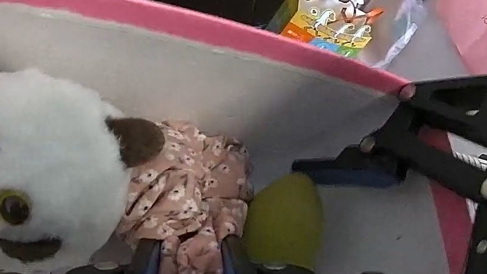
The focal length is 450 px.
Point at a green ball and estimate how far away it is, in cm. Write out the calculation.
Position in the image: (284, 222)
Edges: (248, 214), (323, 223)
Span in the image = √((323 − 248)² + (223 − 214)²) = 76 px
Real span ≈ 3.1 cm
Depth = focal length × real span ÷ span in the image = 450 × 3.1 ÷ 76 = 18.4 cm
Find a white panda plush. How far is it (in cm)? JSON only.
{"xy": [23, 162], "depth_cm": 11.9}
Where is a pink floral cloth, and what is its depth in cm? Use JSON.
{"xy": [187, 197], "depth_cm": 15.9}
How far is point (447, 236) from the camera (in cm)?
16.0
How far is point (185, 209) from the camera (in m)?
0.154
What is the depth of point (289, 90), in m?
0.174
